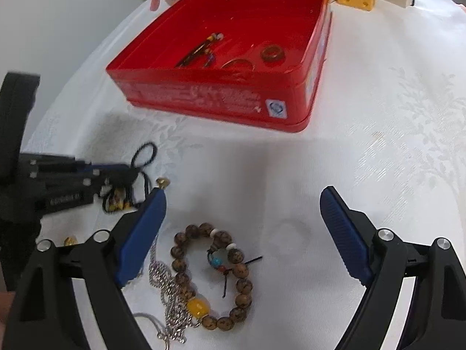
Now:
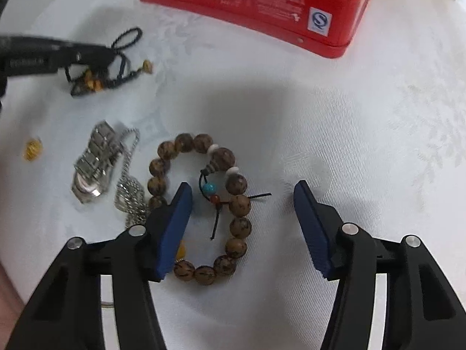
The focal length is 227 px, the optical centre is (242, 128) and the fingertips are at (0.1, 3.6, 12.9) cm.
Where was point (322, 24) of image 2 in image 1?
[280, 110]
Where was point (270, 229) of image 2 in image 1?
[267, 282]
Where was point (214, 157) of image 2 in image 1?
[215, 239]
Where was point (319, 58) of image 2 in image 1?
[286, 135]
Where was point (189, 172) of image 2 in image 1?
[200, 252]
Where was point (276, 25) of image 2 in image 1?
[245, 117]
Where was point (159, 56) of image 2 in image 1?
[160, 161]
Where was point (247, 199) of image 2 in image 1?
[244, 265]
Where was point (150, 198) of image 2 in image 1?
[176, 275]
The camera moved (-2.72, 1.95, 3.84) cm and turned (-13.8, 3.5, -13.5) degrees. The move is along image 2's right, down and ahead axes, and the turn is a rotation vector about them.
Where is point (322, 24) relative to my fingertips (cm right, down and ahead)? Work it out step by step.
Match in image 1: (280, 110)
Lens distortion: too large to triangulate
Depth by eye ≈ 13.3 cm
Right of the camera ≈ 5.4 cm
Down from the camera ≈ -6.9 cm
Offset = (right, down, depth) - fingertips = (5.4, -6.9, 13.3) - (0.1, 3.6, 12.9) = (5.3, -10.5, 0.4) cm
Is that point where the fingertips would close? no
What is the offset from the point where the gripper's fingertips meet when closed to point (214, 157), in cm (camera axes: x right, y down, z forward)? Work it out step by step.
Match in image 1: (215, 239)
Lens distortion: too large to triangulate
Depth by eye ≈ 12.3 cm
Right of the camera = (x - centre x) * depth / focal length = (214 - 242) * 12.3 / 227 = -1.5 cm
Down from the camera = (y - centre y) * depth / focal length = (157 - 128) * 12.3 / 227 = 1.6 cm
Offset = (right, down, depth) - fingertips = (-1.5, 1.6, 12.3) - (0.1, 3.6, 12.9) = (-1.6, -2.0, -0.6) cm
Is that point where the fingertips would close? no
